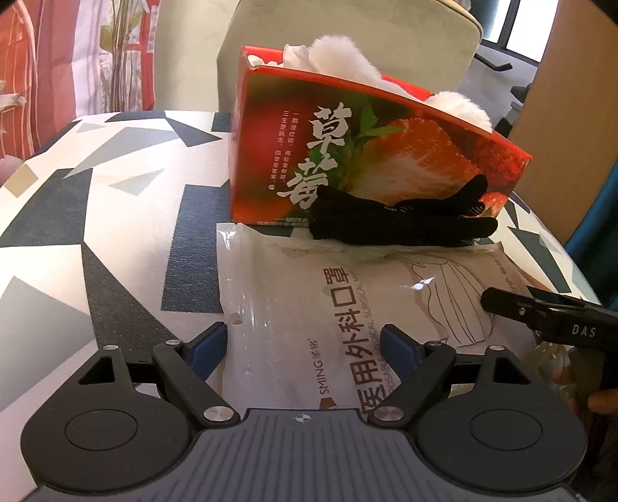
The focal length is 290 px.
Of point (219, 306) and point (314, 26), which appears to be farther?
point (314, 26)

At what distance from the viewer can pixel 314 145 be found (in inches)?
7.07

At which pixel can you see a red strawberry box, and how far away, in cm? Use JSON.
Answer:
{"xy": [371, 162], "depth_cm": 19.6}

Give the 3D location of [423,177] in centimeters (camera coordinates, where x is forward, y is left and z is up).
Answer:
(21.4, -9.7, 6.5)

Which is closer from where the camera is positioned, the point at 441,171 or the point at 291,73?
the point at 291,73

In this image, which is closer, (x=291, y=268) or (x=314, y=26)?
(x=291, y=268)

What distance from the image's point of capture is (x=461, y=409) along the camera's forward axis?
54 mm

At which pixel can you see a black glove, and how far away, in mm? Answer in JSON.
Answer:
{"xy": [402, 220], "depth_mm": 214}

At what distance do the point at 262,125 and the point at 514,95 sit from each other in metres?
1.04

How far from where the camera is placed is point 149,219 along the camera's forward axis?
199mm

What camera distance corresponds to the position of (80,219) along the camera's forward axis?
180mm

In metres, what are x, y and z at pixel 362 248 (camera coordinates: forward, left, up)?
(0.211, -0.042, 0.007)

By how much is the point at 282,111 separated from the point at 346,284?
113mm

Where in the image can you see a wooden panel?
[572,116]

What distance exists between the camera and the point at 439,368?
75 millimetres

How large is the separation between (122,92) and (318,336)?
65.3cm

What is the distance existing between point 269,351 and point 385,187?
0.15 m

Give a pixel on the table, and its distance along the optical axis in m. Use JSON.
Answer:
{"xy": [97, 216], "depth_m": 0.187}

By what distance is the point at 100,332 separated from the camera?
12.6 cm

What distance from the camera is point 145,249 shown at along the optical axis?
0.18 meters

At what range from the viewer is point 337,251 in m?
0.20
